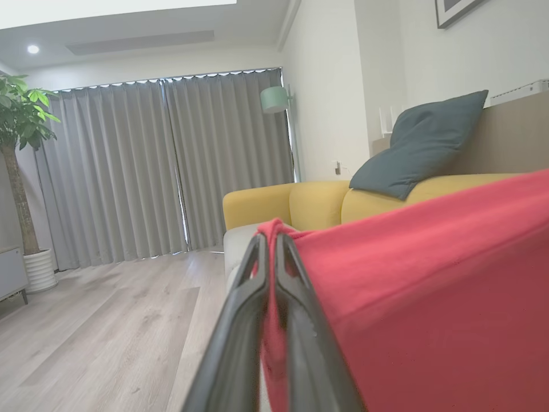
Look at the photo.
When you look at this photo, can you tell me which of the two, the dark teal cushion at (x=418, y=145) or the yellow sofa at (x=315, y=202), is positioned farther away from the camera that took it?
The yellow sofa.
